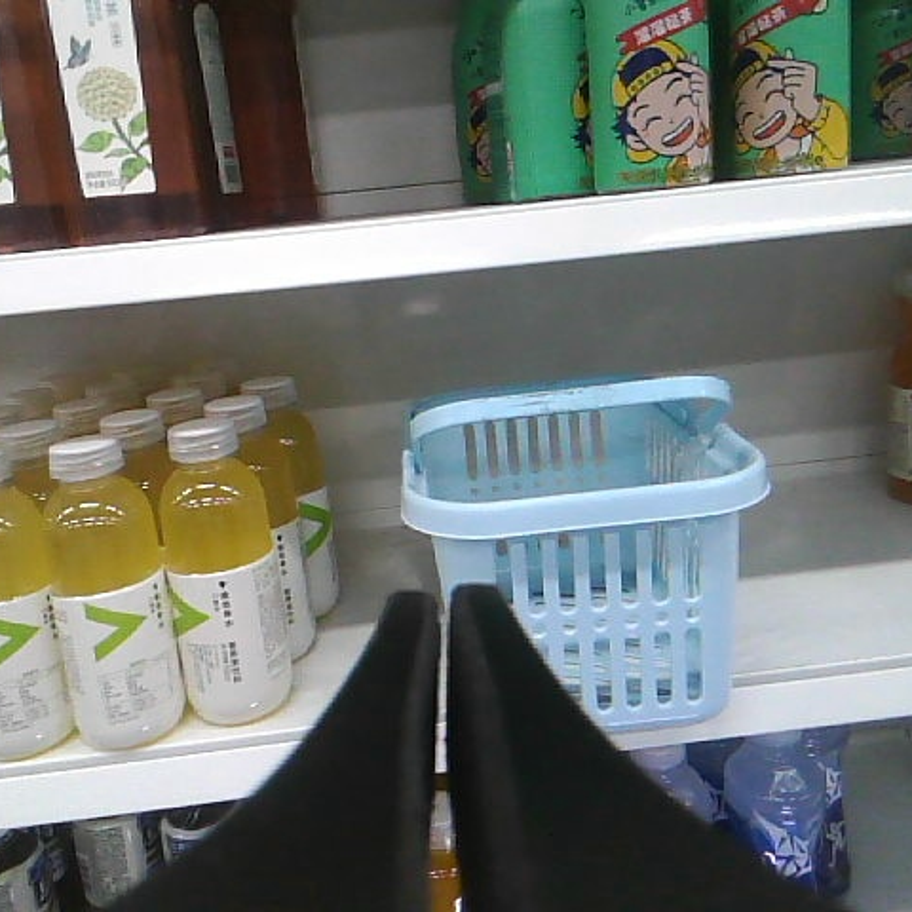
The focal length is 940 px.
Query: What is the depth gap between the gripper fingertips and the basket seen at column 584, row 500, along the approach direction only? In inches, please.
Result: The approach-axis offset between the TCP and the basket seen at column 584, row 500 is 13 in.
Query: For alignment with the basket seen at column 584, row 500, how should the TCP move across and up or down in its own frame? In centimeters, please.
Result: To center the basket seen at column 584, row 500 on the tool axis, the gripper moves 8 cm to the right and 14 cm down.
